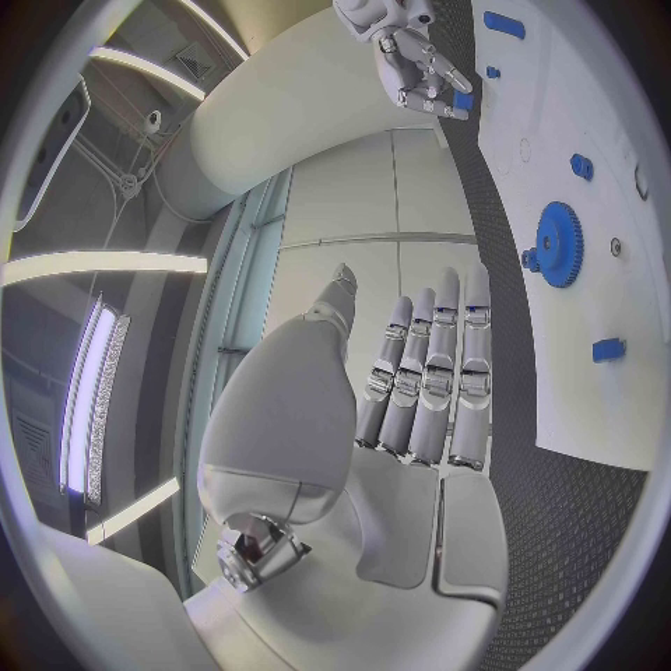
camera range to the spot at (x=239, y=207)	1.61 meters
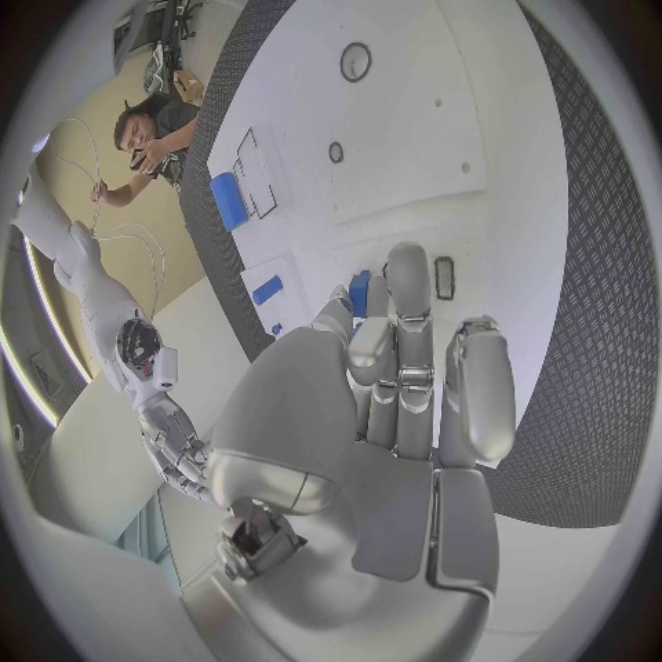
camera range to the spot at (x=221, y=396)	1.21 meters
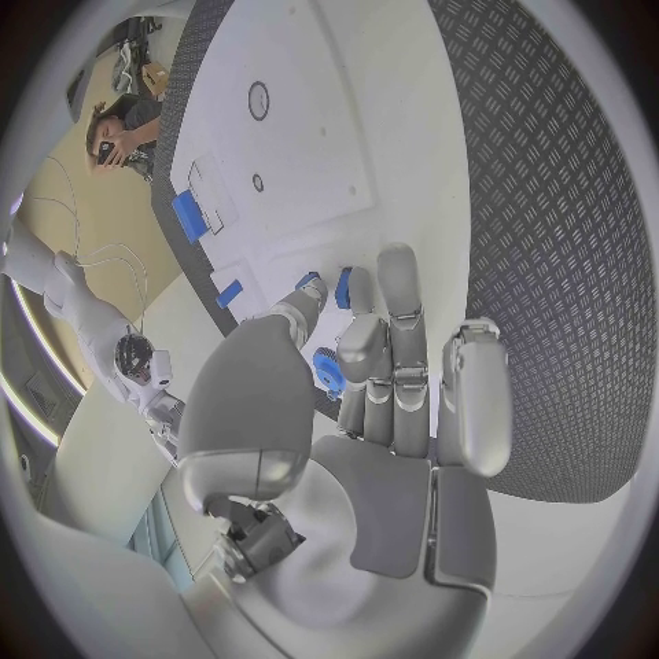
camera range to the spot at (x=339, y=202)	0.10 meters
